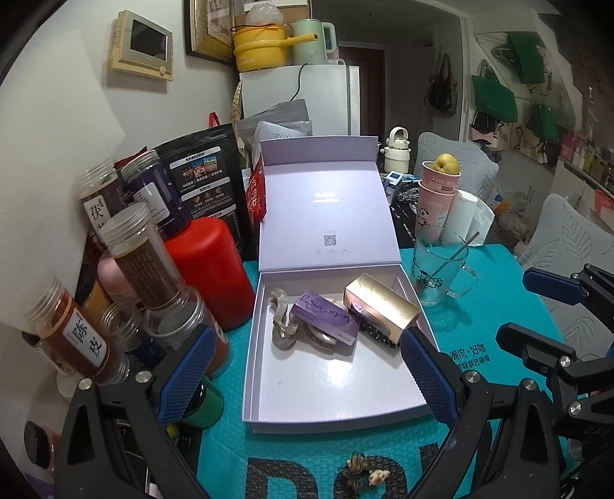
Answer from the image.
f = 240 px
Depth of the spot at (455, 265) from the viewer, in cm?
28.3
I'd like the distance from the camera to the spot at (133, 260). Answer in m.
0.179
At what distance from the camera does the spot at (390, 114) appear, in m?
3.012
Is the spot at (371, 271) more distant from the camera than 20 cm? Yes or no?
Yes.
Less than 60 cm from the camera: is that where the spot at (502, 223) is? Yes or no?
No.
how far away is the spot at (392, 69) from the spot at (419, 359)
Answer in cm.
399.6
